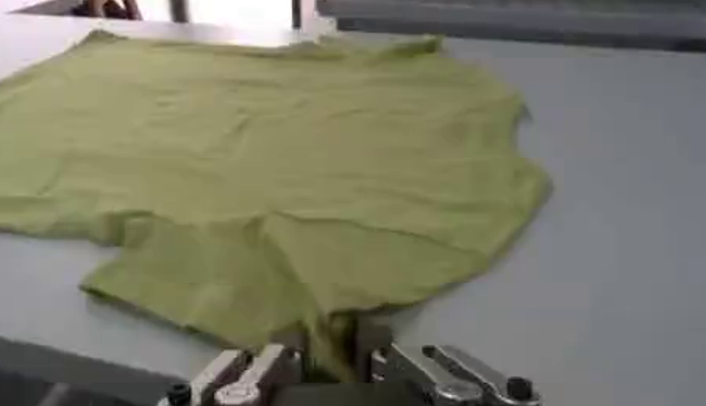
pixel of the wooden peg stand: not found
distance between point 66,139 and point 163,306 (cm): 23.4
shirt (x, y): 269,167
